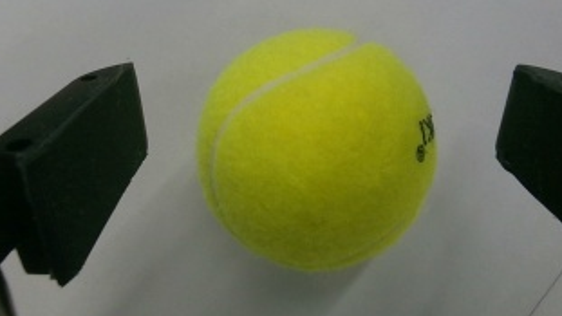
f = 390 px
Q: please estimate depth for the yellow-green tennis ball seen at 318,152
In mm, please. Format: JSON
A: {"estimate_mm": 81}
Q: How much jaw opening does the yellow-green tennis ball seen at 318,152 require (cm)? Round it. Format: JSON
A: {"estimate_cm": 6}
